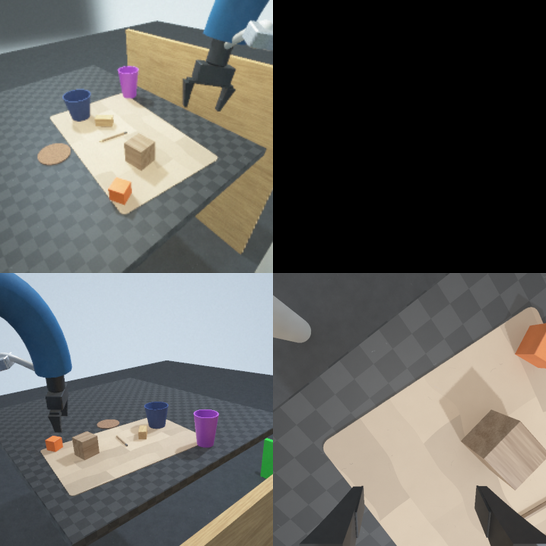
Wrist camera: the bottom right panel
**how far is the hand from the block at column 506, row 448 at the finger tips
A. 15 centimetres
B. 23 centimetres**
A

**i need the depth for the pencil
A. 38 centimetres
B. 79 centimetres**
A

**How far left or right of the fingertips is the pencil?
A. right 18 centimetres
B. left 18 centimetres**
A

